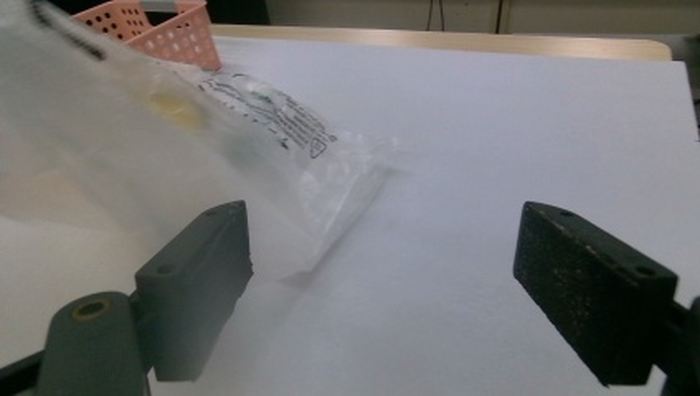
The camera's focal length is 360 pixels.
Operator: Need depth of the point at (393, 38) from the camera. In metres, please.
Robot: About 0.526 m.
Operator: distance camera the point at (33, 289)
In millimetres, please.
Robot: I'd say 260 mm.
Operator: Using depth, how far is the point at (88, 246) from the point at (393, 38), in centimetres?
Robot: ~45.6 cm
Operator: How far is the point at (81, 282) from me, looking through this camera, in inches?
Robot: The depth is 10.1 in.
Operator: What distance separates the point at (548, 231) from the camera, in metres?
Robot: Around 0.083 m.
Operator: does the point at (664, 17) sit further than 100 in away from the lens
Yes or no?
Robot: no
